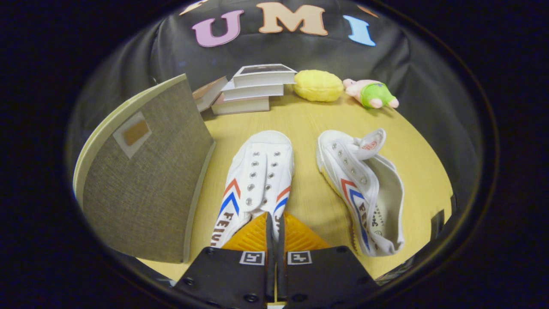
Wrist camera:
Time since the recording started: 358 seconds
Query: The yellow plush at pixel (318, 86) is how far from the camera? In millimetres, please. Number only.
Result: 351
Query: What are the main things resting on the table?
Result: White shoes, stacked white boxes or books, soft yellow item, pink and green toy, grey panel
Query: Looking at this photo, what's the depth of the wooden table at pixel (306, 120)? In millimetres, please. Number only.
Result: 329
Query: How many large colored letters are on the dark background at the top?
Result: Three letters
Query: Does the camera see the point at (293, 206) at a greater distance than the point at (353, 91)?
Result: no
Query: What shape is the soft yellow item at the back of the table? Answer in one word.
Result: Oval
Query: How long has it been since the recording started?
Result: 358 seconds
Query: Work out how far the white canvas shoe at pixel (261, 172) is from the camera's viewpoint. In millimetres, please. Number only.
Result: 157
